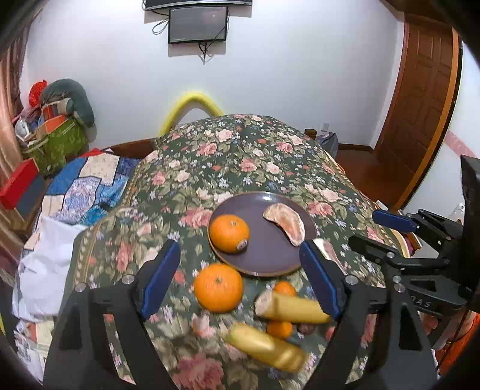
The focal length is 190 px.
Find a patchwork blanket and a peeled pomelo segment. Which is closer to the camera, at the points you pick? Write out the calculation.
Patchwork blanket: pixel (86, 186), depth ≈ 60.3 cm
Peeled pomelo segment: pixel (286, 223), depth ≈ 32.5 cm
Comparison: 32.5 < 60.3
Closer: peeled pomelo segment
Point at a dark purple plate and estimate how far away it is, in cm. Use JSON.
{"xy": [264, 258], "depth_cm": 28.5}
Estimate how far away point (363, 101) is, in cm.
148.4
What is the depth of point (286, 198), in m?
0.383
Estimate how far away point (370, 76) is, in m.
1.272
